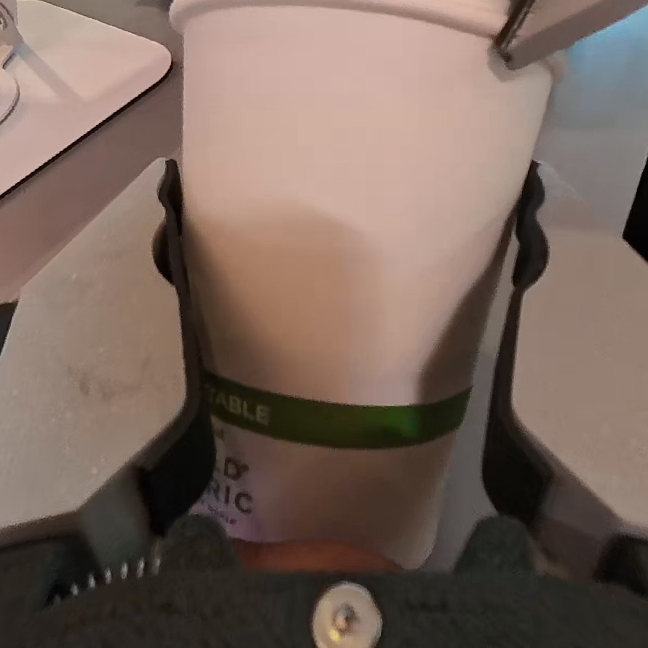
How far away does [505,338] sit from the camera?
83 millimetres

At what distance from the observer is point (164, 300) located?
9.1cm

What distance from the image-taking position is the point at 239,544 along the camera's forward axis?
4.91 inches

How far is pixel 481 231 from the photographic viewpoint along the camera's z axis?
0.351 feet

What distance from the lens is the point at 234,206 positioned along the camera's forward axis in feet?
0.341

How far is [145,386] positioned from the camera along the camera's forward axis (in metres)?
0.079

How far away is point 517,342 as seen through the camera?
0.272ft

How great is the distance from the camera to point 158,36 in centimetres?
35.5

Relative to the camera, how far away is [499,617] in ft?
0.182
